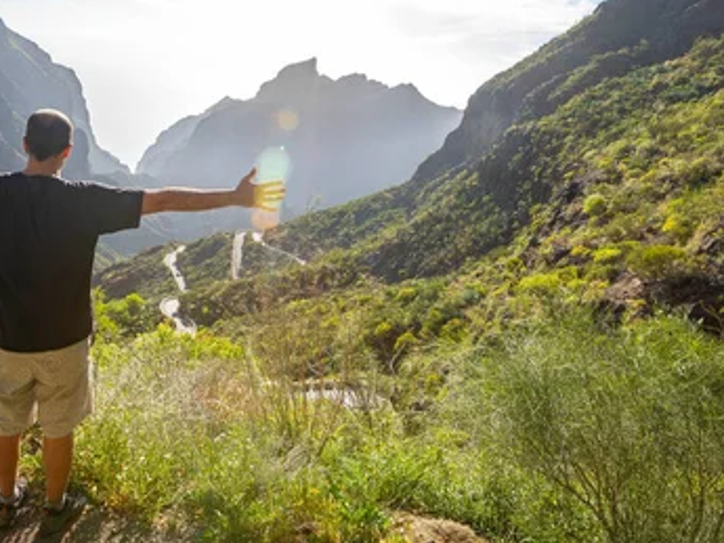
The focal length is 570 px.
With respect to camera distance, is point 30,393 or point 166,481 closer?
point 30,393

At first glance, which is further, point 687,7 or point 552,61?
point 552,61

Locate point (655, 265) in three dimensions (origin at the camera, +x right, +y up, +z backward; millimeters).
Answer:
(7600, 219, -16670)

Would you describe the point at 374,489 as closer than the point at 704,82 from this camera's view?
Yes

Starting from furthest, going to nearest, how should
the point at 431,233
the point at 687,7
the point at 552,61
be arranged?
the point at 552,61, the point at 687,7, the point at 431,233

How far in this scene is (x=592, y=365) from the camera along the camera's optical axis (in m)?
3.05

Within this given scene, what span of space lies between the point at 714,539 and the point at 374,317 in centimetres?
2142

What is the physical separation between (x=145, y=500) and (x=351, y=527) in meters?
1.23

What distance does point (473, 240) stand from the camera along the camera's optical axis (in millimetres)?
42595

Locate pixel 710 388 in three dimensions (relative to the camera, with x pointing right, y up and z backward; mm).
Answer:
(1534, -521, -2903)

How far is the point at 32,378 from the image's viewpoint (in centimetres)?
284

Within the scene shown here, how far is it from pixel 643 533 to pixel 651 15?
72686mm

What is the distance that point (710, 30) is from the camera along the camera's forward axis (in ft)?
175

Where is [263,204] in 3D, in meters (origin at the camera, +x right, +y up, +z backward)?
(-0.54, 0.36, -3.02)

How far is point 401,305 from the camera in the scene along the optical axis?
27445 millimetres

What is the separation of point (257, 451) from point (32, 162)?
2110mm

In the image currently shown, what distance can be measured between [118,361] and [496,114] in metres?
78.6

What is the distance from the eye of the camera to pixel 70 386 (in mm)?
2937

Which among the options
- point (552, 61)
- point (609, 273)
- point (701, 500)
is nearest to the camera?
point (701, 500)

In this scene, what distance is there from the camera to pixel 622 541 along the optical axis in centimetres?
302

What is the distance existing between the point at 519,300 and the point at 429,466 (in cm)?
1347

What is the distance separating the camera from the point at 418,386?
5890 millimetres

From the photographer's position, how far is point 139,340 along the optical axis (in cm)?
579
